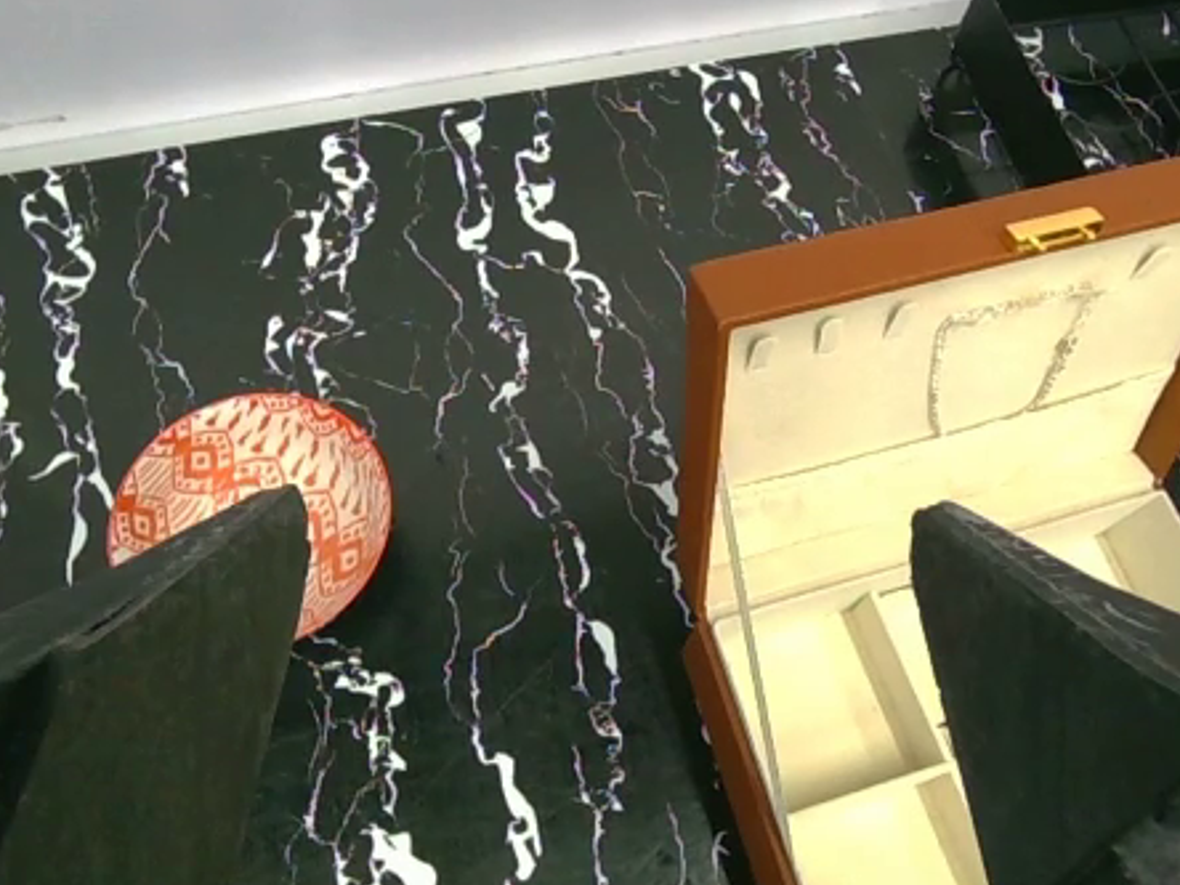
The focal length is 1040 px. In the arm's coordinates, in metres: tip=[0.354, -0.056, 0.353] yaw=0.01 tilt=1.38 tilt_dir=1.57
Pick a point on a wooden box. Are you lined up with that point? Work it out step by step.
Wooden box: at (1013, 357)
Going straight down, the gripper lands at: (563, 818)
Offset right in the picture ≈ 0.166 m
Offset up in the picture ≈ 0.151 m
Picture right, in the arm's axes = (cos(yaw), sin(yaw)) = (cos(0.01), sin(0.01)) = (1.000, 0.010)
Picture up, in the arm's axes = (-sin(yaw), cos(yaw)) = (-0.010, 1.000)
Move = offset right * picture right + offset up * picture up = 0.166 * (1.000, 0.010) + 0.151 * (-0.010, 1.000) = (0.164, 0.153) m
New position = tip + move = (0.354, -0.056) + (0.164, 0.153) = (0.518, 0.097) m
Length of the move = sqrt(0.164^2 + 0.153^2) = 0.224 m
Lined up (within 0.02 m)? 0.224 >= 0.02, so no
